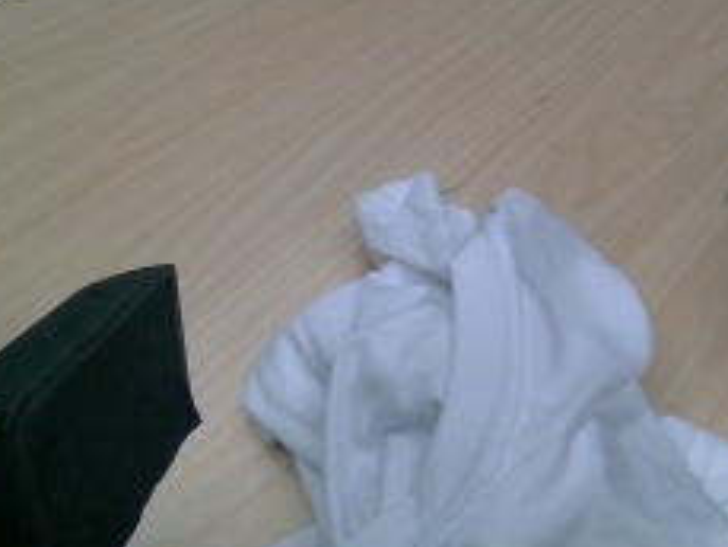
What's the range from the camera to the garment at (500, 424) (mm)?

about 190 mm

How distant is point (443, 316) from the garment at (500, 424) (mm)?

about 46 mm

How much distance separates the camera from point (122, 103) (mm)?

about 364 mm

